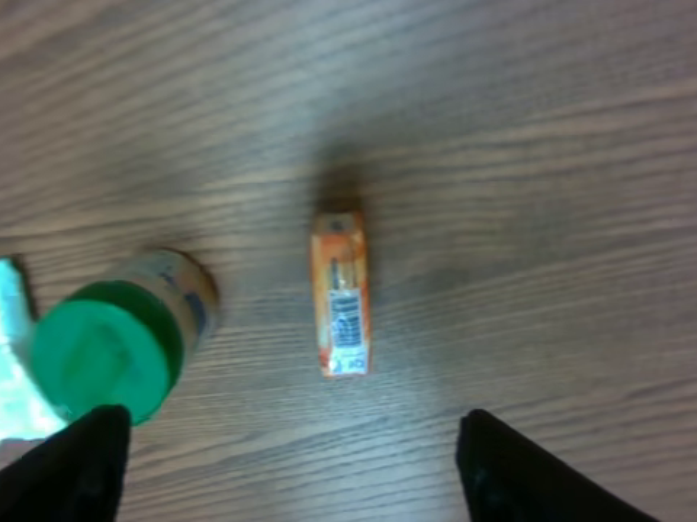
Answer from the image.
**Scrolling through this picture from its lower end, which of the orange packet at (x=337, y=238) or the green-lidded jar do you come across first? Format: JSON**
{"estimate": "the green-lidded jar"}

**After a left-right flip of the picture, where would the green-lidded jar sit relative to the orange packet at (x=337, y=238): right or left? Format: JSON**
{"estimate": "right"}

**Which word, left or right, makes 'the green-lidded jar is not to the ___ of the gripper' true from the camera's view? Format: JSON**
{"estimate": "right"}

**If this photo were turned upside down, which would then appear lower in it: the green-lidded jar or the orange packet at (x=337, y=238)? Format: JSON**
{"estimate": "the orange packet"}

